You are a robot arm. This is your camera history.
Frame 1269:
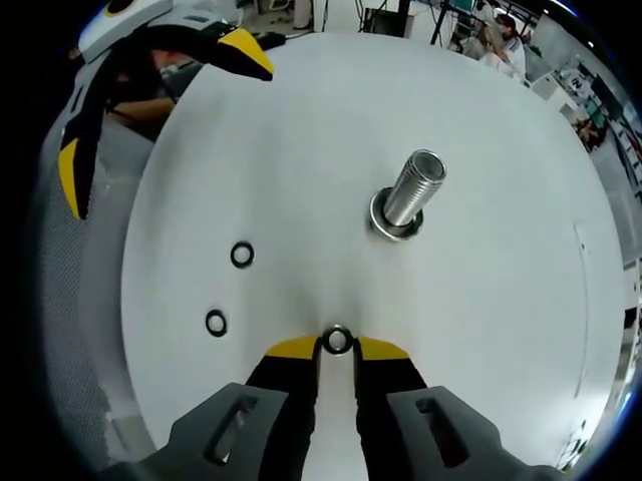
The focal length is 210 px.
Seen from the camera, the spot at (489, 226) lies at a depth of 143 millimeters.
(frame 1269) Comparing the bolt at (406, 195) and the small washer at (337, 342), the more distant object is the small washer.
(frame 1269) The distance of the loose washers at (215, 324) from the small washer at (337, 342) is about 83 millimeters.
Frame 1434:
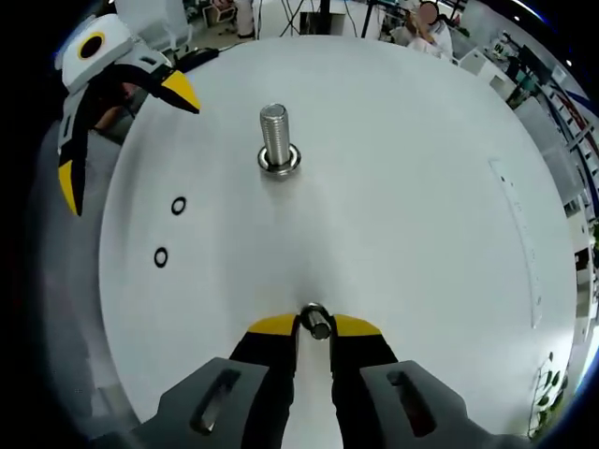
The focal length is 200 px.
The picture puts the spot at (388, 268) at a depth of 150 millimeters.
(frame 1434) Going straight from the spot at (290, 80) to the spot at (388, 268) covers 272 millimeters.
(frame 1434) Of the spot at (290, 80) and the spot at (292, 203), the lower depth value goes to the spot at (292, 203).
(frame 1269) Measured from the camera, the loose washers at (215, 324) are 123 millimeters away.
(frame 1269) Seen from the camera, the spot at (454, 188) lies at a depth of 152 millimeters.
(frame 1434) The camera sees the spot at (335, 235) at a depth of 157 millimeters.
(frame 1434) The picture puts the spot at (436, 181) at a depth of 179 millimeters.
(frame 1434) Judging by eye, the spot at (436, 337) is 130 millimeters from the camera.
